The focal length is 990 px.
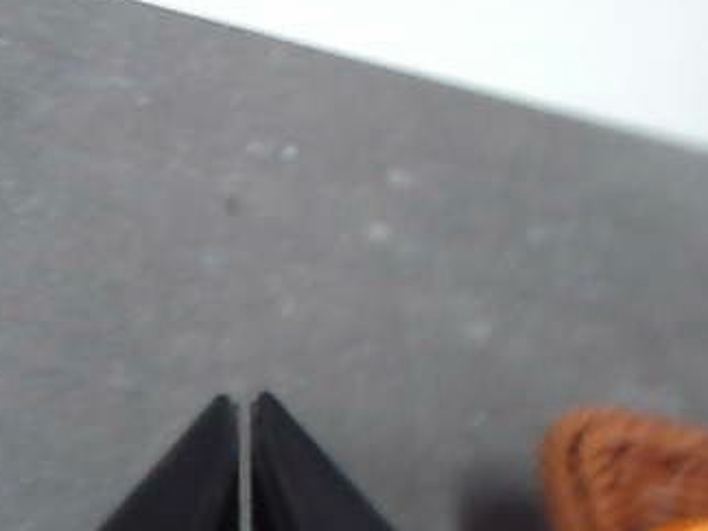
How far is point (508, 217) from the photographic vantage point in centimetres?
57.8

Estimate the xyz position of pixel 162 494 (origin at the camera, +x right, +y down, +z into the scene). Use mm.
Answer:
(-19, 23, 100)

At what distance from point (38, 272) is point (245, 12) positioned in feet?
1.264

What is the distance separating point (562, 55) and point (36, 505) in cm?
57.5

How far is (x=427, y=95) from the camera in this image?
720mm

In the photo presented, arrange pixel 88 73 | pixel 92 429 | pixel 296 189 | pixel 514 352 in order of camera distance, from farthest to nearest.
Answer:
pixel 88 73
pixel 296 189
pixel 514 352
pixel 92 429

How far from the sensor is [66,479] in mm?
310

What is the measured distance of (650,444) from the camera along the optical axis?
0.312 metres

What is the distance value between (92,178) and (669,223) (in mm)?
366

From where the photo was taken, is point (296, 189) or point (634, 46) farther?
point (634, 46)

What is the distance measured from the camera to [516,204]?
0.598 metres

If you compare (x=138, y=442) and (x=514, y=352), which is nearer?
(x=138, y=442)

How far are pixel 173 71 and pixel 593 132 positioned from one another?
12.73 inches

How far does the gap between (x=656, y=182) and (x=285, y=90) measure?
263mm

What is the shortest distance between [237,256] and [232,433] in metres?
0.338

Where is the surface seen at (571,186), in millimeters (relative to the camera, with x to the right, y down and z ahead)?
(138, -51, 649)

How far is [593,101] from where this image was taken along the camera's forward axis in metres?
0.782

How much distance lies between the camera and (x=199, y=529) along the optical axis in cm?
9.3

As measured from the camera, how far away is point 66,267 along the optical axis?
0.404 m

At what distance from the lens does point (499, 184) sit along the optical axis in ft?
2.026

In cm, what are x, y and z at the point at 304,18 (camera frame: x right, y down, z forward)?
(-3.6, -18.5, 73.1)

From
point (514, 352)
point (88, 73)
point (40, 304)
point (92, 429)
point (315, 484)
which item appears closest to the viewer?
point (315, 484)

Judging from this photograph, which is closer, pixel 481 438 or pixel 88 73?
pixel 481 438
